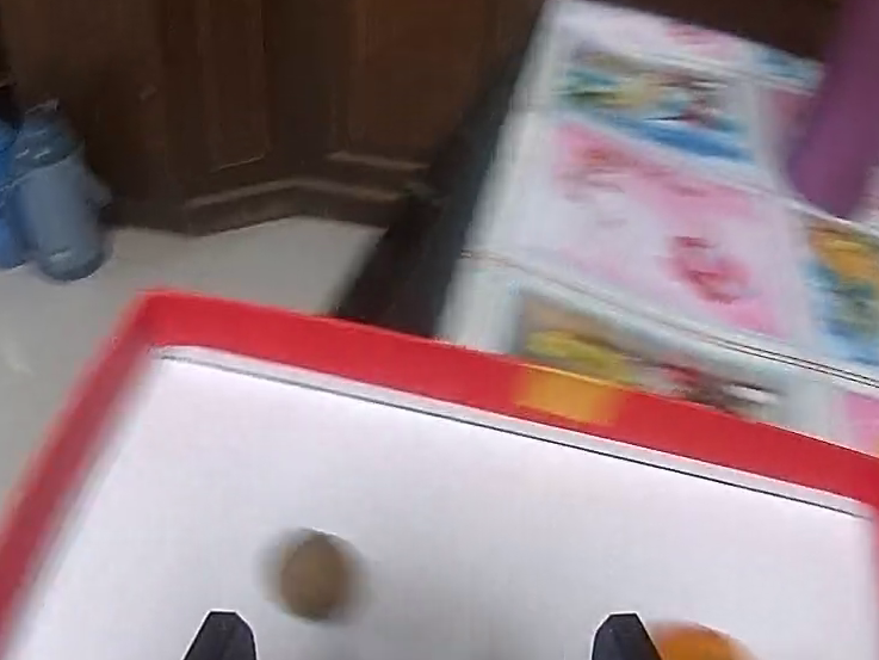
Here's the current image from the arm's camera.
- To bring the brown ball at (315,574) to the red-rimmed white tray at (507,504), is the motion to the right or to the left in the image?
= right
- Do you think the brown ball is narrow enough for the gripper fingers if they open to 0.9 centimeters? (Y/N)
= N
